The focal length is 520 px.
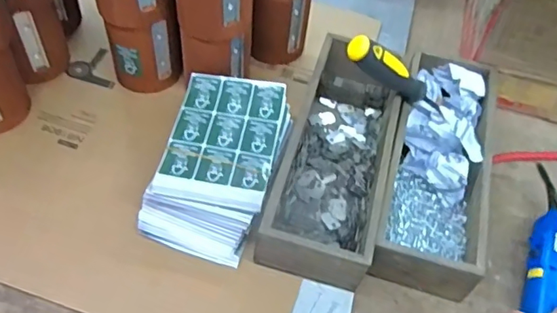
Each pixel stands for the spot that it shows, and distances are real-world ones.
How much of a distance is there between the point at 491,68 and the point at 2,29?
1.734ft

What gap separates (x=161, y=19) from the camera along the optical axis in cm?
54.7

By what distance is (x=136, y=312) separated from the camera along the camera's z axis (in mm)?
475

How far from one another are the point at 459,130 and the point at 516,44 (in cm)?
12.8

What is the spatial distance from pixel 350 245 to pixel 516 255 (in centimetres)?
19.1

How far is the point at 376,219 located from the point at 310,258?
0.071m

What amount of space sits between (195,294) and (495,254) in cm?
30.9

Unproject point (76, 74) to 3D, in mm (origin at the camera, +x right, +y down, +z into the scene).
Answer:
(-243, -99, 620)

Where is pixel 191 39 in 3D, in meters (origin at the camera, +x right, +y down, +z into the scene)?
(-0.094, -0.127, 0.558)

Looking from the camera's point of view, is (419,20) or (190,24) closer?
(190,24)

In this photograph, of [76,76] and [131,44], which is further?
[76,76]

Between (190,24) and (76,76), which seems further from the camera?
(76,76)

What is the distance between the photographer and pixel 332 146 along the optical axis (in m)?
0.563

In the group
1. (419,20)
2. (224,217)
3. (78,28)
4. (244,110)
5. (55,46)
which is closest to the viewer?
(224,217)

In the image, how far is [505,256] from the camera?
0.536 m

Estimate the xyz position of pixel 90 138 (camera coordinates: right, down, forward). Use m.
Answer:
(-0.206, -0.020, 0.565)

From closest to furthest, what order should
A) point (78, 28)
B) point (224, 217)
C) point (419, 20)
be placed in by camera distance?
point (224, 217) < point (78, 28) < point (419, 20)

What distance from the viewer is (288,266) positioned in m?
0.473

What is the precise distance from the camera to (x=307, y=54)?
68.5 cm

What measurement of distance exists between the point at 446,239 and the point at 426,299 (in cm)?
6.1

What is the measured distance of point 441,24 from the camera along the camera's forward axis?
2.454 ft

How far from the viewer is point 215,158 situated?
1.622 feet

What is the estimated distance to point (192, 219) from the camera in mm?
483
